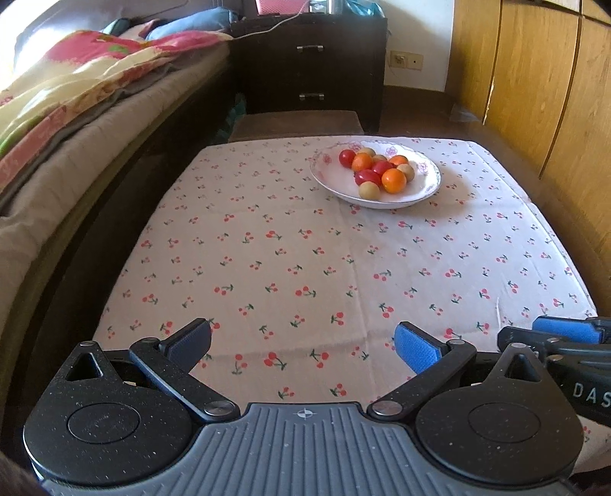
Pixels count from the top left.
<question>Taking the fruits at x=378, y=169 as the reference, how far behind it is the surface at x=190, y=134 in depth?</question>
<answer>Roughly 0.187 metres farther from the camera.</answer>
<question>How far is the table at x=344, y=267 located from the fruits at x=378, y=169?</question>
<answer>Around 0.168 metres, point to point.</answer>
<question>From this vantage point, how far off is the table at x=344, y=267?</question>
<answer>That's 0.297 metres.</answer>
<question>Work out which of the surface at x=122, y=228 and the surface at x=252, y=369 is closer to the camera.</question>
<answer>Closer: the surface at x=252, y=369</answer>
<question>How far away from the viewer does the surface at x=110, y=214 sit?</question>
<answer>About 0.308 metres from the camera.</answer>
<question>Between the surface at x=190, y=134 and the surface at x=360, y=356, how far is it?</question>
<answer>0.579 metres</answer>
<question>Need depth of the surface at x=195, y=343 from the camera.</question>
<answer>About 0.121 metres.</answer>
